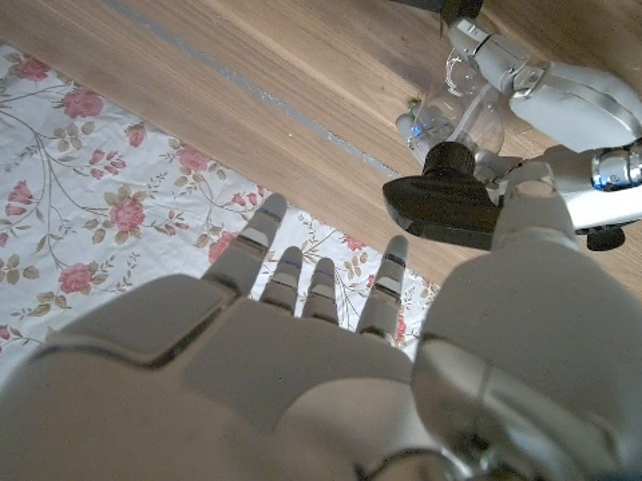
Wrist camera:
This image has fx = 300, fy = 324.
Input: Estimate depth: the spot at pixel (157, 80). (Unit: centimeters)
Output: 48.8
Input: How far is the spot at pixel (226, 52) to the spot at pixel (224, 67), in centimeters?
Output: 2.6
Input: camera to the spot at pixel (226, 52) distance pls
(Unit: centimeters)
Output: 37.7
